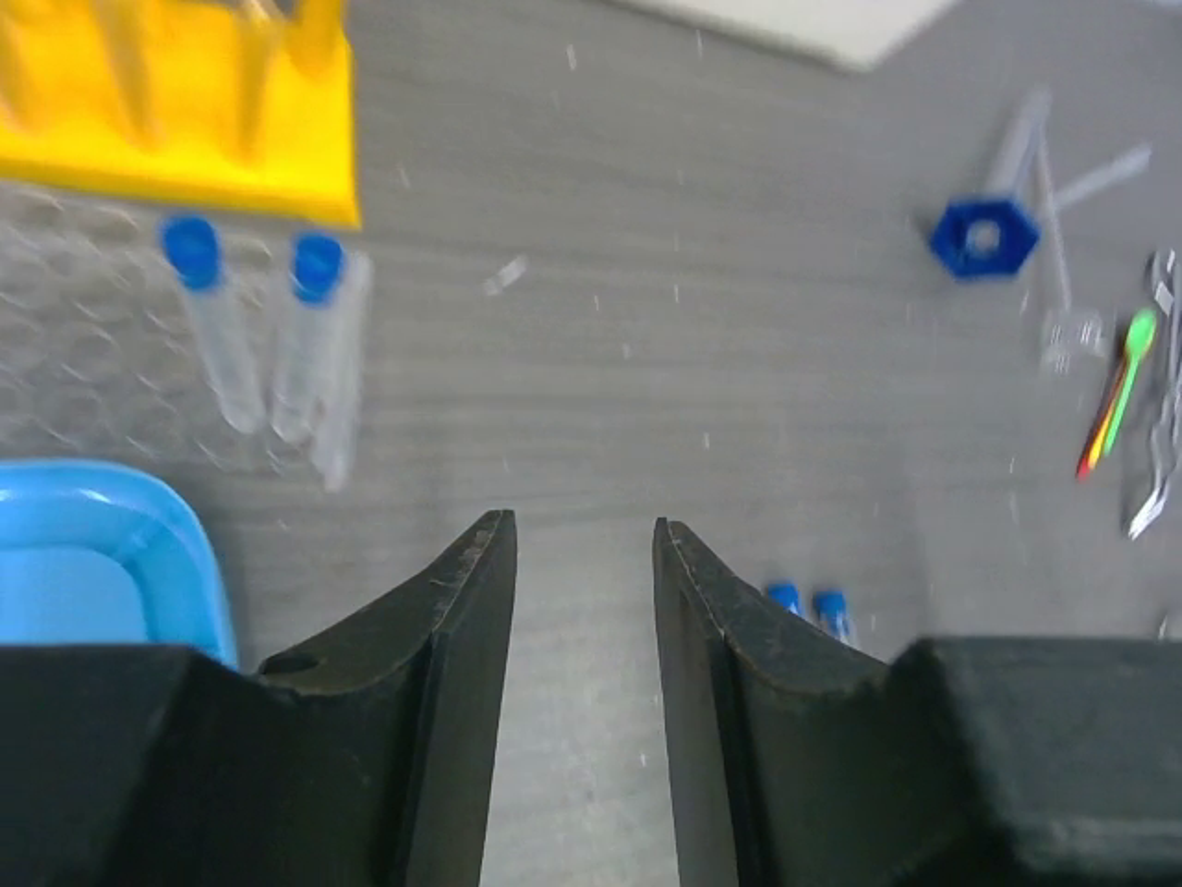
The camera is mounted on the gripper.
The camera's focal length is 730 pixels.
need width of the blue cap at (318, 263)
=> To fit around the blue cap at (318, 263), the fingers should spread 1.3cm.
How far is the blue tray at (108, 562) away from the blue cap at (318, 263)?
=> Going straight from the blue tray at (108, 562) to the blue cap at (318, 263) covers 11.4cm.
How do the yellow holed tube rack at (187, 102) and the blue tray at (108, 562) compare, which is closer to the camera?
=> Of the yellow holed tube rack at (187, 102) and the blue tray at (108, 562), the shallower in depth is the blue tray.
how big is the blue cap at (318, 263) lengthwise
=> Lengthwise, the blue cap at (318, 263) comes in at around 2.0cm.
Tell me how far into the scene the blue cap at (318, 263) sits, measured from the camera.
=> The blue cap at (318, 263) has a depth from the camera of 19.2cm.
